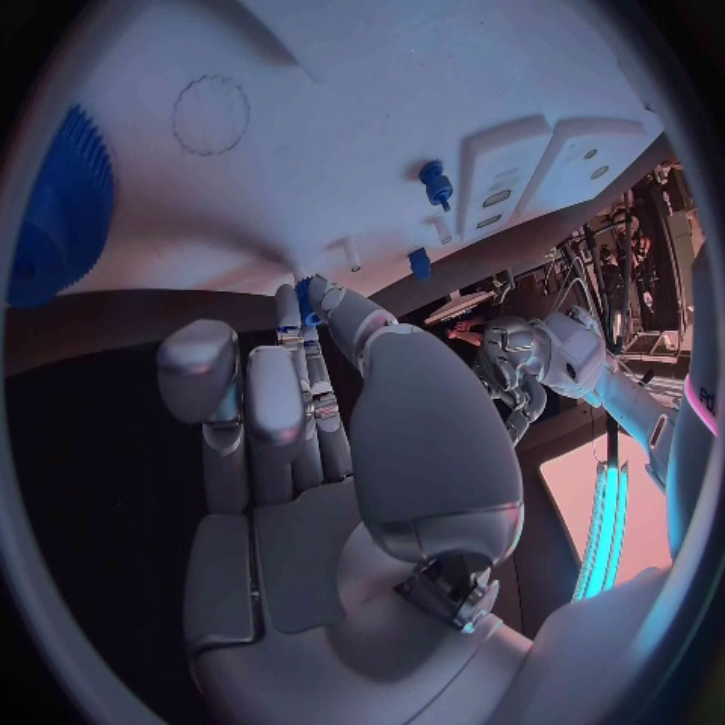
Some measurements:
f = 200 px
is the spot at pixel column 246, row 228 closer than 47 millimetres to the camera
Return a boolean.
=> false
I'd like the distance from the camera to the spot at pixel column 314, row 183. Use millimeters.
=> about 76 millimetres
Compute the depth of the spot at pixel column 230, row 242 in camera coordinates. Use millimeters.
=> about 83 millimetres
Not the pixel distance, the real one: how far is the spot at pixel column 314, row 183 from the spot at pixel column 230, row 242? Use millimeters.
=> about 48 millimetres
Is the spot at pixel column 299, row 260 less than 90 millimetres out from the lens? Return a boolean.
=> false
